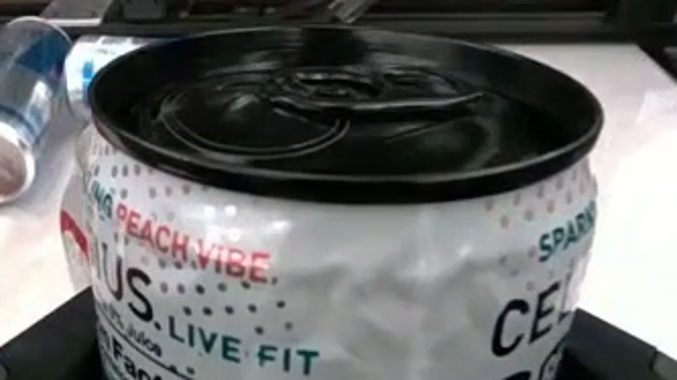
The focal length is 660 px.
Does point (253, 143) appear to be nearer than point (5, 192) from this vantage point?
Yes

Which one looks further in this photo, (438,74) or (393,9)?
(393,9)

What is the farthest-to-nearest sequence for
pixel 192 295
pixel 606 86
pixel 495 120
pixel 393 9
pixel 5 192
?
pixel 393 9 → pixel 606 86 → pixel 5 192 → pixel 495 120 → pixel 192 295

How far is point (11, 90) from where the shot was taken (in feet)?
1.063

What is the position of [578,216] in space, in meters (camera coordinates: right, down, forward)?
(0.023, 0.003, 0.068)

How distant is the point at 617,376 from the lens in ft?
0.241

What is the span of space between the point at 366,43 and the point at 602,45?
0.475m

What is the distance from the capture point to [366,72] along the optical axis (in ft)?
0.296

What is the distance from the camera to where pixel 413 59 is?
0.095 m

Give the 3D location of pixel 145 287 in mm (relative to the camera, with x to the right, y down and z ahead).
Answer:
(-19, 9, 61)

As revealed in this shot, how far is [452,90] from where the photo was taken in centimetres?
8.7

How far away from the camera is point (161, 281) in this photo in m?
0.060

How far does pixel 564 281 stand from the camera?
6.8 centimetres

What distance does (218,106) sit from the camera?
80mm

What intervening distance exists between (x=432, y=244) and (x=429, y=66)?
0.041 metres

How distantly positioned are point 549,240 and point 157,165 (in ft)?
0.121

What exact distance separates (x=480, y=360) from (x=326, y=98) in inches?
1.38

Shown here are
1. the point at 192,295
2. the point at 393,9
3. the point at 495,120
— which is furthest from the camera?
the point at 393,9

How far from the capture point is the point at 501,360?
0.066m

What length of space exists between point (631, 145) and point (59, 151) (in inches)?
12.96

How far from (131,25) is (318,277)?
458 millimetres

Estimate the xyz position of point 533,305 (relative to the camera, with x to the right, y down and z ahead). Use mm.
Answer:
(18, 11, 66)
